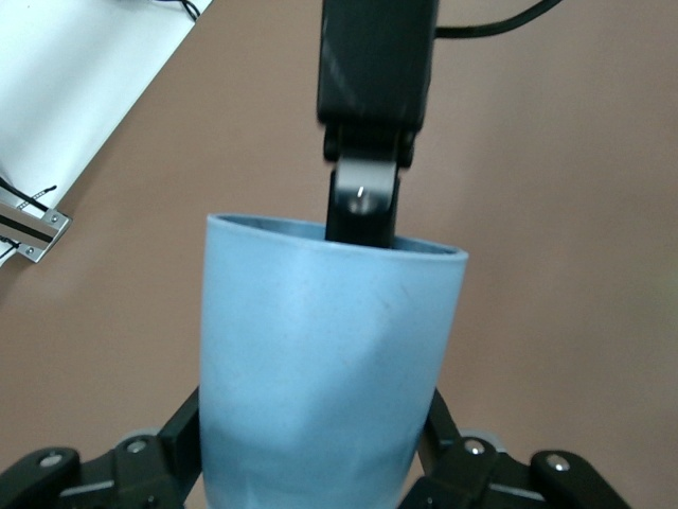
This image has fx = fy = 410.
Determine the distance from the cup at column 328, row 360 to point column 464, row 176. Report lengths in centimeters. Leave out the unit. 58.7
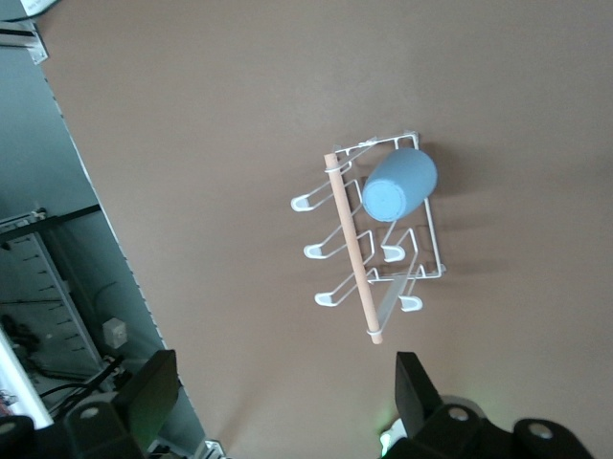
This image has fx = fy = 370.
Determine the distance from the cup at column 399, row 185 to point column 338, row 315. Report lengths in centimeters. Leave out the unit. 37.1
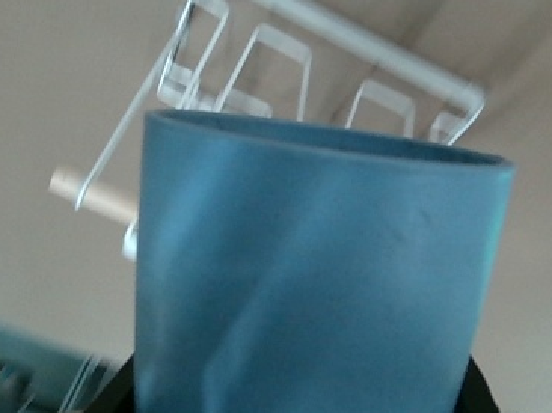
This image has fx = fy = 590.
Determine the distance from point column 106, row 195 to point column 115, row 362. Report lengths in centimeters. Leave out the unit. 70.2
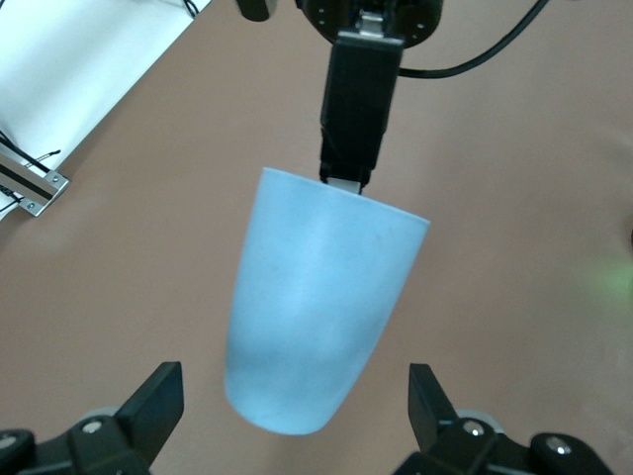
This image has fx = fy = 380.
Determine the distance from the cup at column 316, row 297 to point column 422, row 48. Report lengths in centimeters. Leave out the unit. 76.4
